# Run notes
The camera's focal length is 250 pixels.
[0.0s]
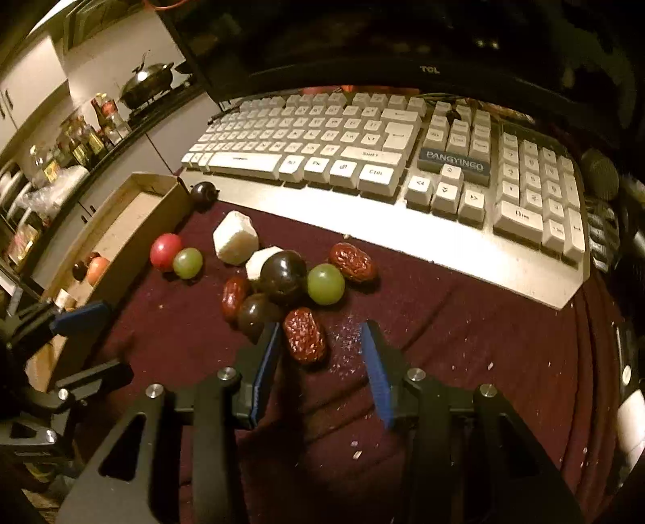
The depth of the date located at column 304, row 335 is twelve centimetres.
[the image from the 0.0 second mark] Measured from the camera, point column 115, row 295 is eighteen centimetres away.
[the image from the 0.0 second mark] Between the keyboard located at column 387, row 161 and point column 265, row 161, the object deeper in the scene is point column 265, row 161.
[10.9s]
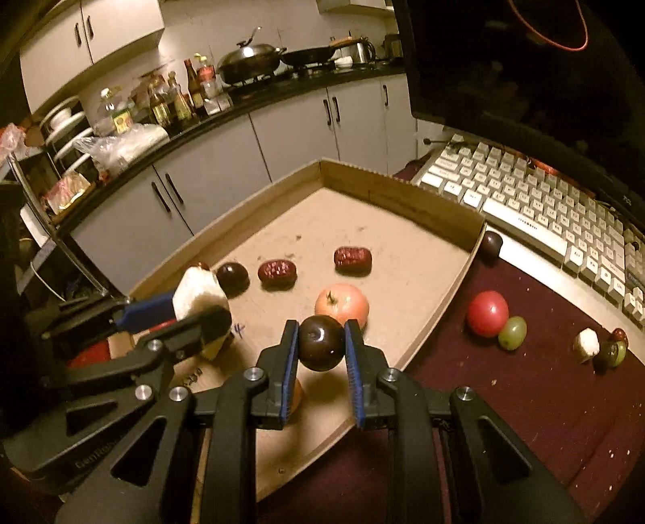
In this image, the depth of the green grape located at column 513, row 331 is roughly thirteen centimetres.
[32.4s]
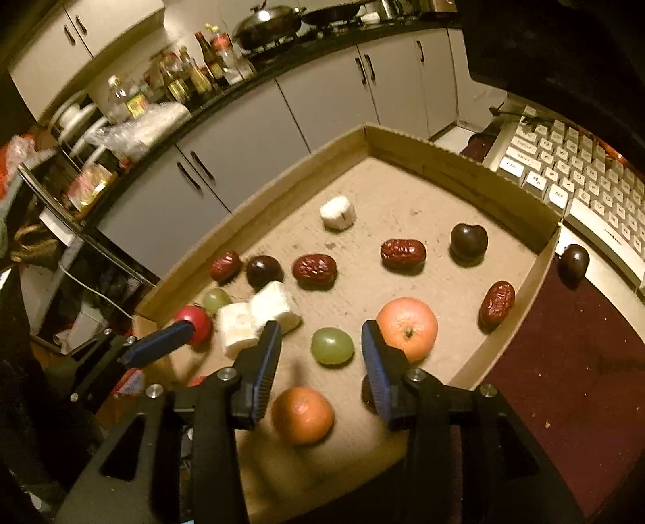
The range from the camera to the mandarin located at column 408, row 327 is twelve centimetres.
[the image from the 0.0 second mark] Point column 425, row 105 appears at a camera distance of seventeen centimetres.
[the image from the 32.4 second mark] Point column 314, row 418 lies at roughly eleven centimetres from the camera.
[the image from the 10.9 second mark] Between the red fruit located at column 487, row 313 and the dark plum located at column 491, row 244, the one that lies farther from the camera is the dark plum.
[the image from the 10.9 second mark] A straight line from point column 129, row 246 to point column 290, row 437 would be eighty-six centimetres long.
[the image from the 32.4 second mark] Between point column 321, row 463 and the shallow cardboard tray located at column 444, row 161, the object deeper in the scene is the shallow cardboard tray located at column 444, row 161.
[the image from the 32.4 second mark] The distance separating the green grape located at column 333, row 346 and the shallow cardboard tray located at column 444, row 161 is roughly sixteen centimetres.
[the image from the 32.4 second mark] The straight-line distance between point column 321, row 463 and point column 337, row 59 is one hundred three centimetres.
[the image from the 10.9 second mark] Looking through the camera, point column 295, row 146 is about ninety-three centimetres away.
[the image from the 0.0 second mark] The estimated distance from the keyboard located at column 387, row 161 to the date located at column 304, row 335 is thirteen centimetres.
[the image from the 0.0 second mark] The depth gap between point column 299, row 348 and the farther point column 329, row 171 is six centimetres.
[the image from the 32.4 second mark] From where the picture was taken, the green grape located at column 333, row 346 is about thirteen centimetres away.
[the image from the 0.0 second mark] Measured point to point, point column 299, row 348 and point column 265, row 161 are sixteen centimetres apart.
